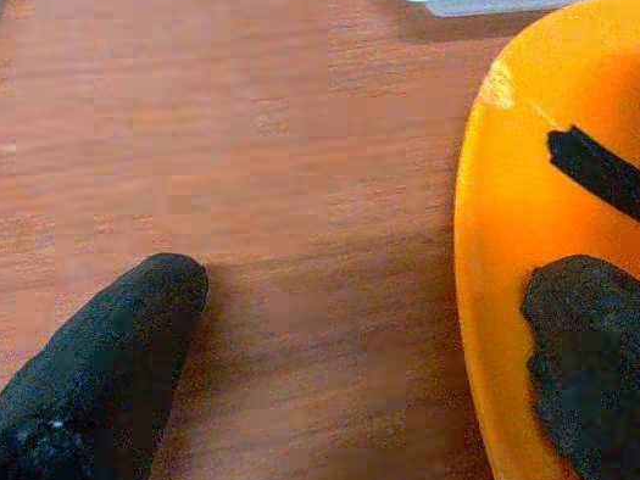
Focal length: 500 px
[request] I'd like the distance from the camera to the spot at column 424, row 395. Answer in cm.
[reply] Around 9.9 centimetres.
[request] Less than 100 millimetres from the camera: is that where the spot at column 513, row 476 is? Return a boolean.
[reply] True
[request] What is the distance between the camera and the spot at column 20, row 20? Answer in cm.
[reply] Around 16.7 centimetres.
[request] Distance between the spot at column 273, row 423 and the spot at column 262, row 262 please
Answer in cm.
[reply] Around 3.5 centimetres.
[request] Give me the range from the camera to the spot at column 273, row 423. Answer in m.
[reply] Around 0.096 metres.
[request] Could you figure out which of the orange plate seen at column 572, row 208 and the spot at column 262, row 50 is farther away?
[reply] The spot at column 262, row 50.
